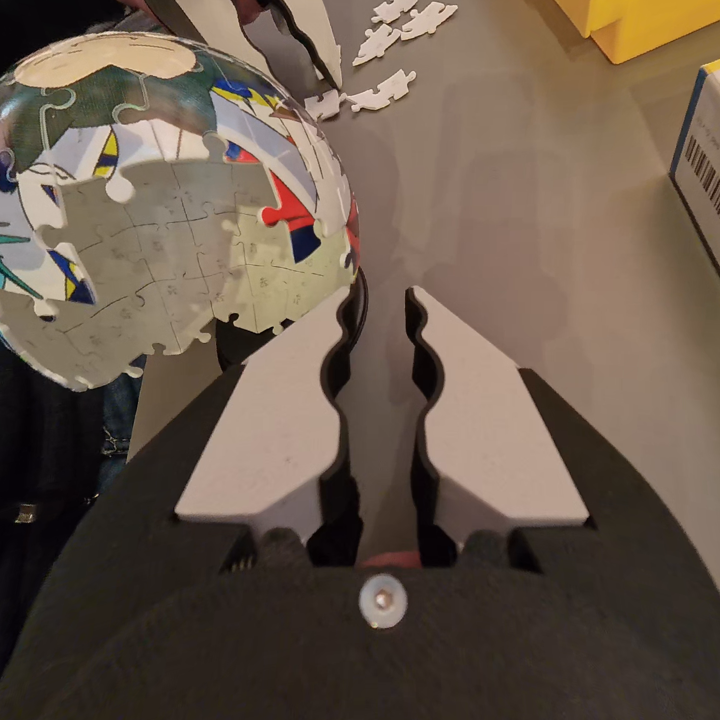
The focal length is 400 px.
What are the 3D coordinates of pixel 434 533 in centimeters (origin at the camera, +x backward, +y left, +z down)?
(-14.7, -2.7, 6.2)

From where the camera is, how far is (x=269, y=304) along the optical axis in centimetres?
13.1

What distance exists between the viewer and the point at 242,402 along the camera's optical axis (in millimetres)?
87

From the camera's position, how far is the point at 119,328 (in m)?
0.117

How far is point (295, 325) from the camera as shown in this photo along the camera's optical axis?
0.111m

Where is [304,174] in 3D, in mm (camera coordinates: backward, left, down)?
(-115, 17, -56)

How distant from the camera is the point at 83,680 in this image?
0.048 meters

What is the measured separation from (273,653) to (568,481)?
0.170 feet

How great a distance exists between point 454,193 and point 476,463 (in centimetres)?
16.5

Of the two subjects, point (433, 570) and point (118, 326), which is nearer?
point (433, 570)

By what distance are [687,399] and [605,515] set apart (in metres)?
0.096

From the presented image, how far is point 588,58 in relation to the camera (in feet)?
0.626

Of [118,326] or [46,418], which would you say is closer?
[118,326]

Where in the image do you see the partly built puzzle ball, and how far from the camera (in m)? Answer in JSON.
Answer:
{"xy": [140, 189], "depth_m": 0.096}

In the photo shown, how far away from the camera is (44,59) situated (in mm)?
98

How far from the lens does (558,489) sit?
0.068 metres

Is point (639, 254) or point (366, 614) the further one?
point (639, 254)

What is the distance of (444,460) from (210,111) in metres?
0.102
